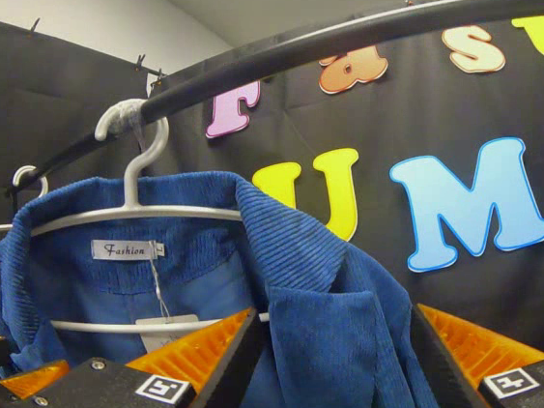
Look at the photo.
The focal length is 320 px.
Depth of the spot at (91, 73) from the viewer (centimeters)? No need to be exact. Leave out the unit.
Answer: 100
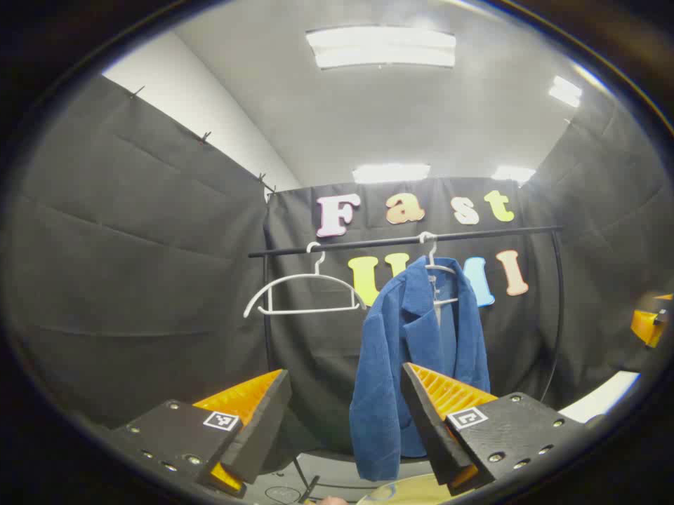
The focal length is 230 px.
Depth of the spot at (371, 100) from the viewer (centimeters)? No need to be exact. Leave out the unit.
Answer: 180
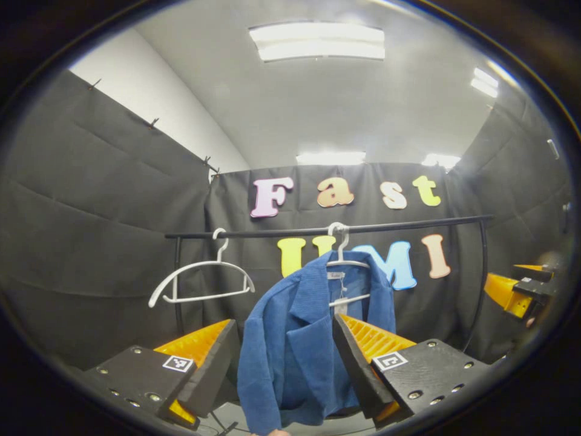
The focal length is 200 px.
Depth of the spot at (191, 145) from the viewer (centimeters)? No need to be exact. Leave out the unit.
Answer: 165
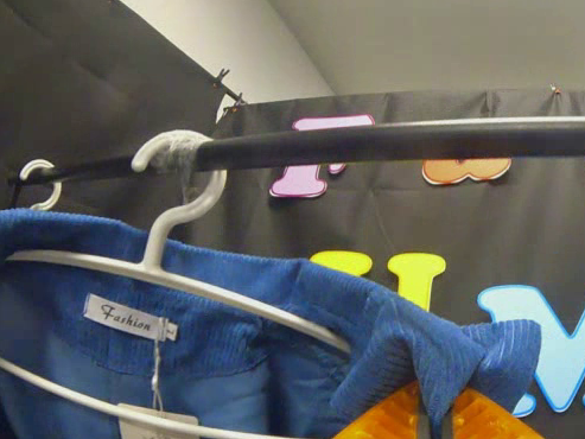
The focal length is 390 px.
Depth of the spot at (277, 343) from the viewer (centimeters)? No need to be exact. Leave out the unit.
Answer: 20
